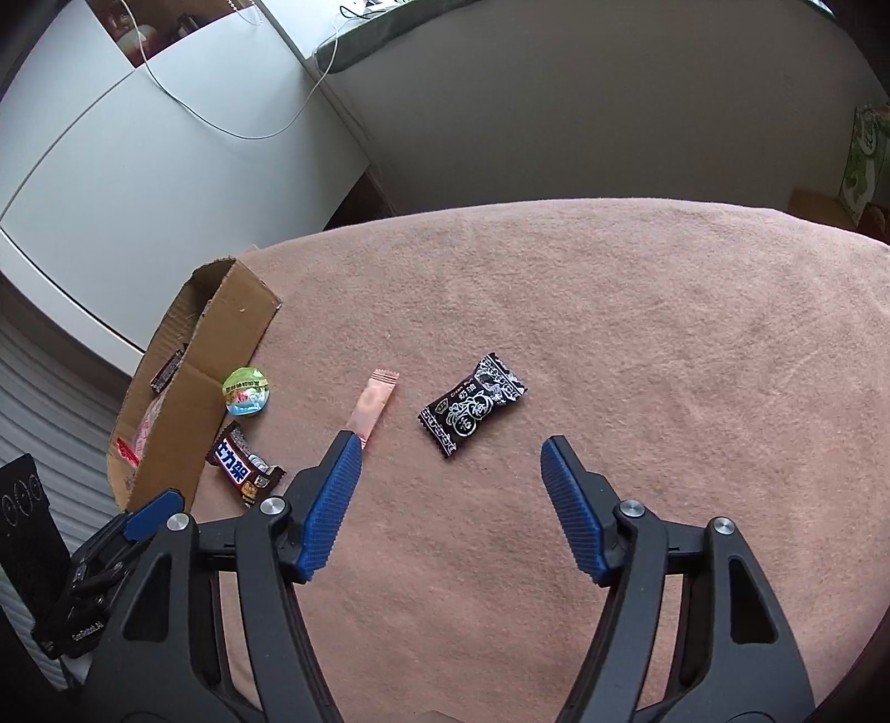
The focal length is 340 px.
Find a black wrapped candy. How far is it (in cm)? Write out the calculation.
Position in the image: (473, 405)
Opposite edges: (432, 436), (510, 370)
Size in pixels = sqrt((510 - 432)^2 + (436 - 370)^2) = 102 px
Real size ≈ 5.0 cm
Depth = focal length * real size / size in pixels = 340 * 5.0 / 102 = 16.7 cm
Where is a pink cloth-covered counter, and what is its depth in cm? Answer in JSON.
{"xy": [612, 334], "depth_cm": 15.3}
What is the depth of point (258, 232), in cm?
50.0
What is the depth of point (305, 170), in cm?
56.2
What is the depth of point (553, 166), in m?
0.576
